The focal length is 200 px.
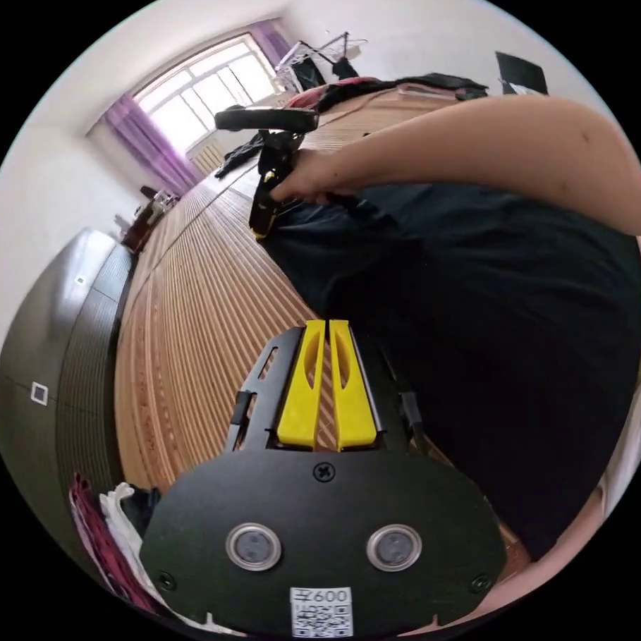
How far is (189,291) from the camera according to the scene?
18.26 inches

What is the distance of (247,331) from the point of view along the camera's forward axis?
1.042 feet

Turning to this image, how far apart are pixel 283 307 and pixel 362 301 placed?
0.410 ft

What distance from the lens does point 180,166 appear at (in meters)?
2.898

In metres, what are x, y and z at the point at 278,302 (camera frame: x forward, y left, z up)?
(0.312, 0.067, 0.028)

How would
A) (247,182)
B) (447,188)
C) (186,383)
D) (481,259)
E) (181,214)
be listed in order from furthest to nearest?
(181,214) → (247,182) → (186,383) → (447,188) → (481,259)

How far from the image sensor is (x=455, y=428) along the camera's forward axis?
0.156m

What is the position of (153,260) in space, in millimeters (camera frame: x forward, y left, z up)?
(855, 946, 337)

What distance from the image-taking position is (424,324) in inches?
8.37

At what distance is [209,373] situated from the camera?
0.313m

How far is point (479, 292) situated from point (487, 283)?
0.020 m

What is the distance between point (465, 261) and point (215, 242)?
60.9 cm

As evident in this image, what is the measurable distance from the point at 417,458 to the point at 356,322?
0.200m

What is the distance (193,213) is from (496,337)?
1.217 m

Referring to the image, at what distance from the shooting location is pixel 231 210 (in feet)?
1.879

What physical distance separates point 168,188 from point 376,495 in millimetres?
5455

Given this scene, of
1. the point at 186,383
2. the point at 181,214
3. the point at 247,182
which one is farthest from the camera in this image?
the point at 181,214

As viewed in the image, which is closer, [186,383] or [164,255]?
[186,383]

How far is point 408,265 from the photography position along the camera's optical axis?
24.6 cm

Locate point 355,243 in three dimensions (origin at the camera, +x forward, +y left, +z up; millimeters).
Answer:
(294, -55, 120)

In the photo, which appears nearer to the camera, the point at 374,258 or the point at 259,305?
the point at 374,258

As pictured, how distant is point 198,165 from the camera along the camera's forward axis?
3205mm
